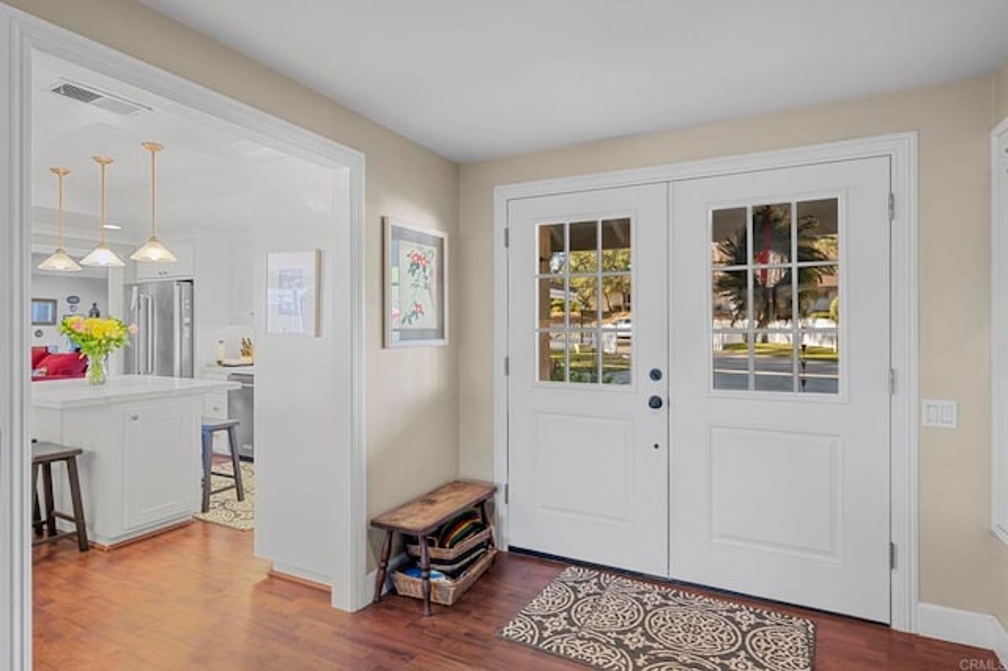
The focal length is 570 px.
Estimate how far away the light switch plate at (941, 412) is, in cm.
248.4
